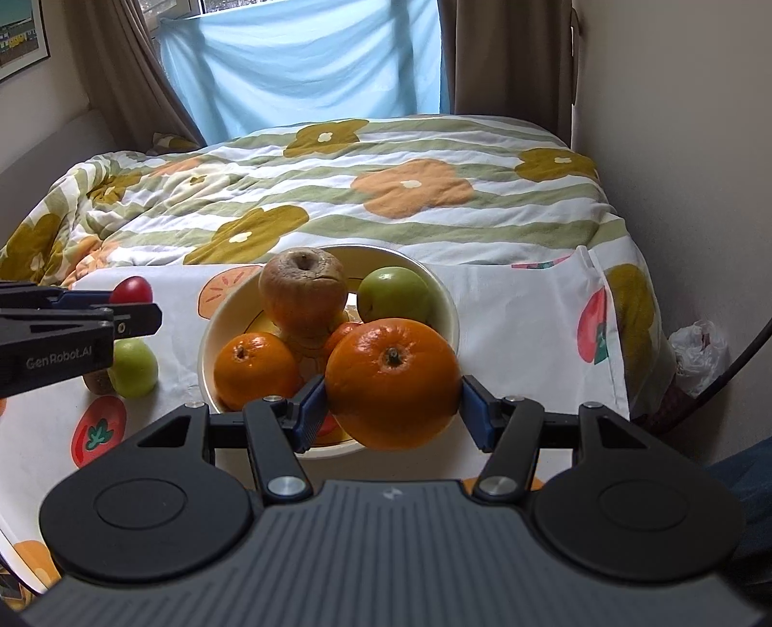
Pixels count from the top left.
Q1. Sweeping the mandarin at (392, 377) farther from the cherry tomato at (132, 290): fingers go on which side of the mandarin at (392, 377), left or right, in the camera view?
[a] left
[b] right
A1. [a]

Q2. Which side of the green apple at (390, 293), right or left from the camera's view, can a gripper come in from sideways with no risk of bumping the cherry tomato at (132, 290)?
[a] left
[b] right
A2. [b]

